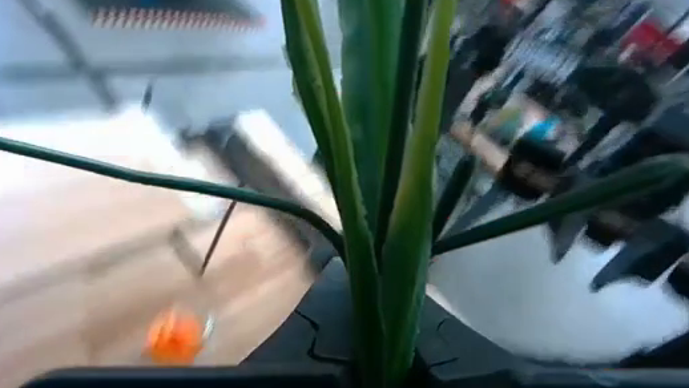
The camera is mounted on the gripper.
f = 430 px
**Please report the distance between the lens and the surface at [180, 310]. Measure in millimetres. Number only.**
565

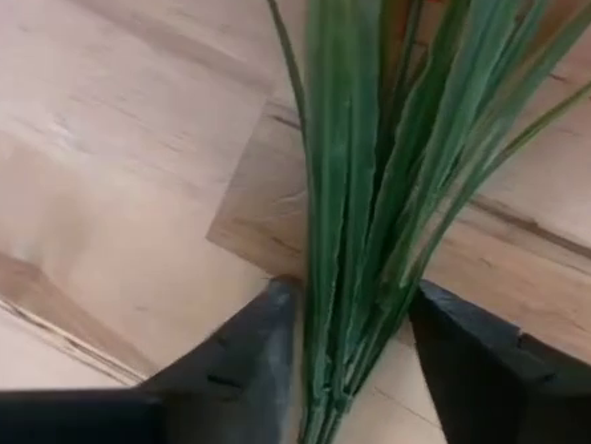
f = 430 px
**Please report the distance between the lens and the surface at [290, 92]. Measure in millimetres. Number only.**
87

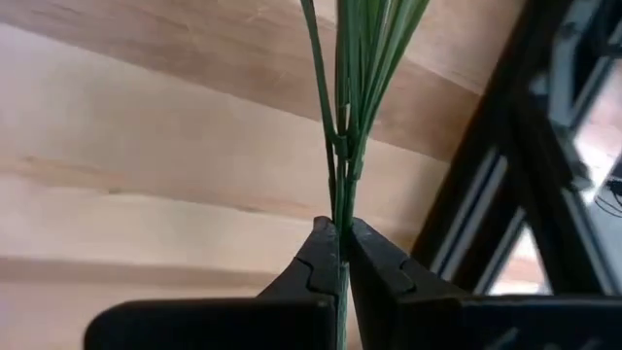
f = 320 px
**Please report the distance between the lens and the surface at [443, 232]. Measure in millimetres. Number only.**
207

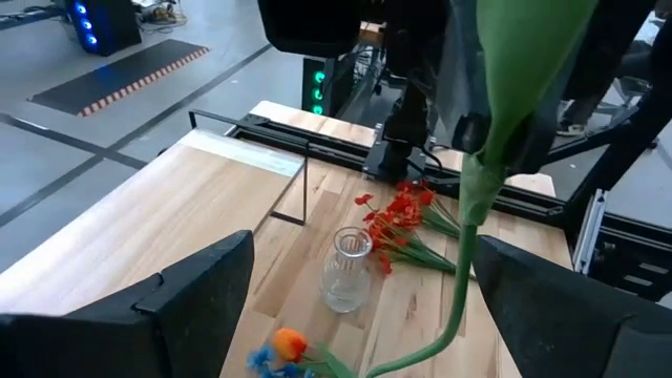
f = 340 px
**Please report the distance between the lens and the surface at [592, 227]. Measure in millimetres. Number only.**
600

